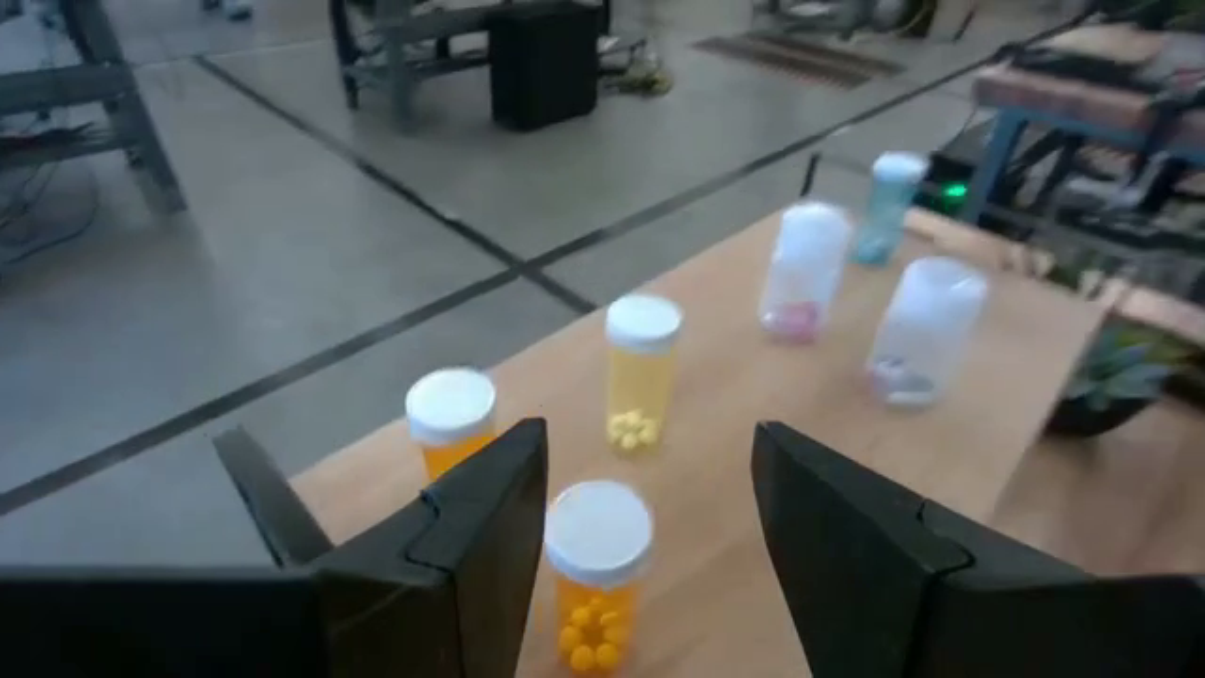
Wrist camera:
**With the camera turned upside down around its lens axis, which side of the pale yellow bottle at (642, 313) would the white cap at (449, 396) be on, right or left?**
right

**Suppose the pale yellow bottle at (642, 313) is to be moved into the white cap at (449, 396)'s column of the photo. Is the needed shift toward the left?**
yes

